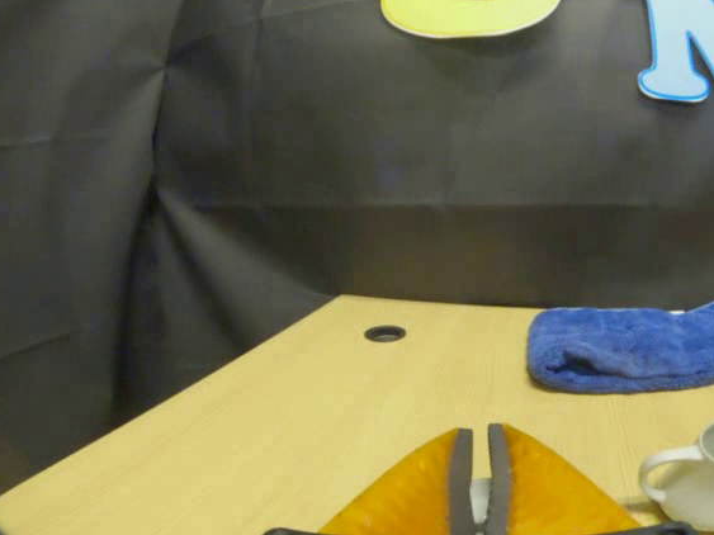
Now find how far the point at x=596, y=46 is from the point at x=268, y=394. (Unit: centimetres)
69.4 centimetres
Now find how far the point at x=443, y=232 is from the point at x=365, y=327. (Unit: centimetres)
20.3 centimetres
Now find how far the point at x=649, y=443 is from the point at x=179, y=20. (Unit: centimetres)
110.8 centimetres
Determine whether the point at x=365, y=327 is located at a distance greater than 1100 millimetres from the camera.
No
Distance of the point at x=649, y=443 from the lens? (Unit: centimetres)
The depth is 24.0 centimetres.
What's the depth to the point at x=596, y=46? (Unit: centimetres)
About 45.1 centimetres from the camera.
